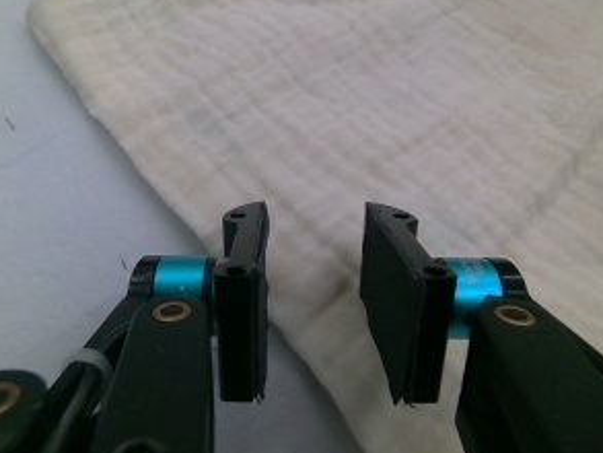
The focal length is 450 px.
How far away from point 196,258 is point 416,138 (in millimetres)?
89

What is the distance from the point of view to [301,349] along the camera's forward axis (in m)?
0.106

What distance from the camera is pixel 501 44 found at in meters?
0.171

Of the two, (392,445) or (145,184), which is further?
(145,184)

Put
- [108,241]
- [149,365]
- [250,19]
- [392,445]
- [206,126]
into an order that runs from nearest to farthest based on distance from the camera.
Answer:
[149,365] → [392,445] → [108,241] → [206,126] → [250,19]

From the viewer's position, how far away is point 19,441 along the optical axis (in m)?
0.048

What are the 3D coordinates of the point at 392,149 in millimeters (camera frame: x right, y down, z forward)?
(28, -24, 139)

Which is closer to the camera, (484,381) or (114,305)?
(484,381)

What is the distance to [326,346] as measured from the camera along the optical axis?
10.7 cm

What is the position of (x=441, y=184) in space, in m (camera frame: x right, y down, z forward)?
(0.041, -0.013, 0.136)

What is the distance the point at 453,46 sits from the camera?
0.545 feet

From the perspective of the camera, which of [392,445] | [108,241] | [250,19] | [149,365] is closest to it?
[149,365]

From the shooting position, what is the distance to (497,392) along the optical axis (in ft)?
0.206

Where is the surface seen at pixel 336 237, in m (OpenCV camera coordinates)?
(0.009, 0.003, 0.121)

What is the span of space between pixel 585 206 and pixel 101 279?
5.51 inches

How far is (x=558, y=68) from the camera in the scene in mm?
169

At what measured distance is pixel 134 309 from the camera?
0.242ft

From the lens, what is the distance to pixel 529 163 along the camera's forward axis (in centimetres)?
14.5

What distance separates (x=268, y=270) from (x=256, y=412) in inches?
1.33

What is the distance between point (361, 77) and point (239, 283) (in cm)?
10.5

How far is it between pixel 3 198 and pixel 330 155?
0.091 meters

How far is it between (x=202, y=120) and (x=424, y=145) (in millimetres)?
69

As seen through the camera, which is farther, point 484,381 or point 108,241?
point 108,241
